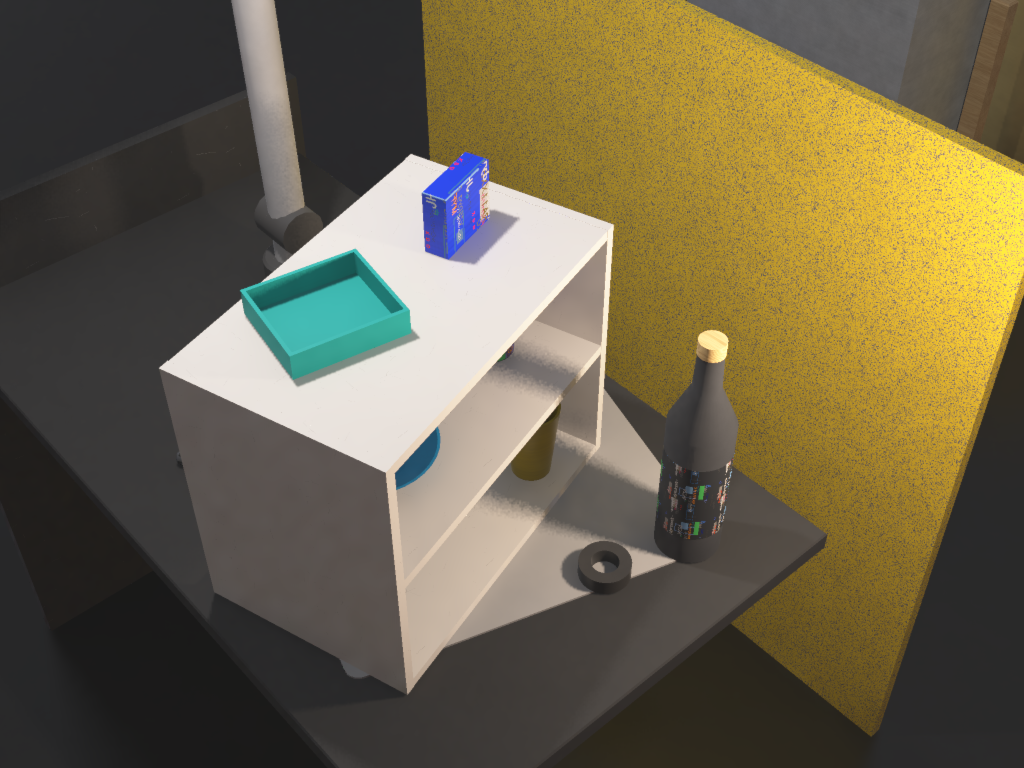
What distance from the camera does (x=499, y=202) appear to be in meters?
1.45

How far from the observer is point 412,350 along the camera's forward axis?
1276 millimetres

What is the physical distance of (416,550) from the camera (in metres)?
1.31

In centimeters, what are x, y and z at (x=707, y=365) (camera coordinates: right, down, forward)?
(19.5, -1.9, 134.4)

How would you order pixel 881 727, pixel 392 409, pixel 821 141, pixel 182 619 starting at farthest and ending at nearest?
pixel 182 619, pixel 881 727, pixel 821 141, pixel 392 409

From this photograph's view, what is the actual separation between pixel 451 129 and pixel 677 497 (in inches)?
40.49

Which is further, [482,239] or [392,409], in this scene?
[482,239]

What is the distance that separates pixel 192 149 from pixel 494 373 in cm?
74.8

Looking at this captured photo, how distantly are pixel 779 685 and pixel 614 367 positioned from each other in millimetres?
594

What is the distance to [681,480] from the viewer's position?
143.2 cm

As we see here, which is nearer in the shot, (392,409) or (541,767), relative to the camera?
(392,409)

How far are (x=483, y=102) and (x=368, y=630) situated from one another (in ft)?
3.54

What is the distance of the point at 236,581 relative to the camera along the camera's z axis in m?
1.44

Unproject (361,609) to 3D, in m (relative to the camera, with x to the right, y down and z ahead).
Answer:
(-0.149, 0.223, 1.332)

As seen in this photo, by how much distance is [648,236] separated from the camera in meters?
2.00

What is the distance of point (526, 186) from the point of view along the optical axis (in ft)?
7.15

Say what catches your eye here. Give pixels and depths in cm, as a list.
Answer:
- tray [325,313]: 131.2 cm

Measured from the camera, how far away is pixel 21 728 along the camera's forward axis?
2.17 m
